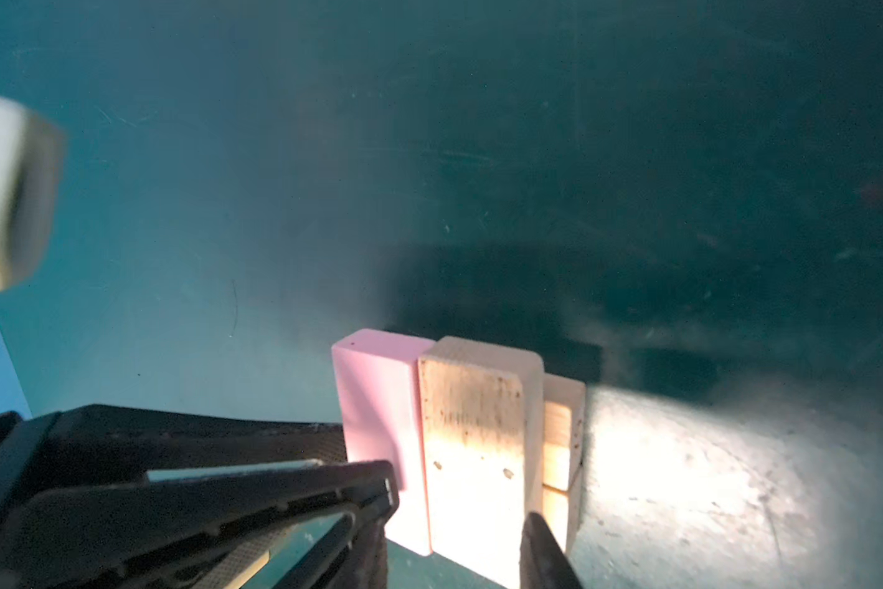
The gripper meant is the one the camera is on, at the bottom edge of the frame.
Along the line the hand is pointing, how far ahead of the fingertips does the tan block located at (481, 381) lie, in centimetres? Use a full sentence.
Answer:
Counting only the direction the gripper points, the tan block located at (481, 381) is ahead of the jaw tips by 2 centimetres.
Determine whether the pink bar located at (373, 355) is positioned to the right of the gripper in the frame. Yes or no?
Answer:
no
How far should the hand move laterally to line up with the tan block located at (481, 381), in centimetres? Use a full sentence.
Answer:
To line the gripper up with the tan block located at (481, 381), it needs to move 1 centimetre right.
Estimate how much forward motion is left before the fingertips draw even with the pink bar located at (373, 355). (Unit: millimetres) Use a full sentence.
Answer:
Along where the gripper points, the separation between its tips and the pink bar located at (373, 355) is 35 millimetres.
